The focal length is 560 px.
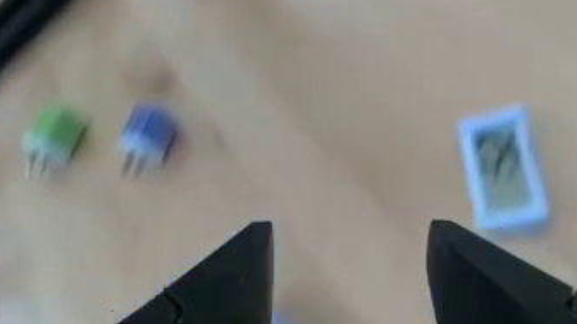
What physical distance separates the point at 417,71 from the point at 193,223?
0.179 m

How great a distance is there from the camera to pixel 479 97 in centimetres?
32.1

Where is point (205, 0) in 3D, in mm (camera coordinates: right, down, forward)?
(-70, -137, 477)

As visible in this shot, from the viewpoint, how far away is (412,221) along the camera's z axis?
1.017ft

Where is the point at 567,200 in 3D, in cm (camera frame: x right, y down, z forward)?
(13.9, 1.9, 27.5)

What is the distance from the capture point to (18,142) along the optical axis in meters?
0.523

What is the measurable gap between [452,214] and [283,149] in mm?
123

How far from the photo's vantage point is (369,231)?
32.0 cm

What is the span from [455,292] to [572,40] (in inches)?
10.59

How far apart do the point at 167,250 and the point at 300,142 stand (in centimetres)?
11.7

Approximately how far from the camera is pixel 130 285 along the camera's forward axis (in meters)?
0.389

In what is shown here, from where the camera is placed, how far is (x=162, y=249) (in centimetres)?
38.7

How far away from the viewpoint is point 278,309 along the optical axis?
0.328 m

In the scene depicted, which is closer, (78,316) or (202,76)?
(78,316)

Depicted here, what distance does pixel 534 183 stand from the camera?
0.275m

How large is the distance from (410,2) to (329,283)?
19.3cm

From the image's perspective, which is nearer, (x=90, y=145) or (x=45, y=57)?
(x=90, y=145)

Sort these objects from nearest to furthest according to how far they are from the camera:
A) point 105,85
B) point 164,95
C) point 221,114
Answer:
point 221,114, point 164,95, point 105,85

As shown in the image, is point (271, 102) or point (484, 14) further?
point (271, 102)

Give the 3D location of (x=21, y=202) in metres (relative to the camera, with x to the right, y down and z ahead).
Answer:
(-0.228, 0.034, 0.484)

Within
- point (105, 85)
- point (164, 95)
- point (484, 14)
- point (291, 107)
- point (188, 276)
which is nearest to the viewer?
point (188, 276)

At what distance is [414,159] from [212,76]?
0.182 m

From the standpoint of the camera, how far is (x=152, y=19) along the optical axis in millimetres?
501
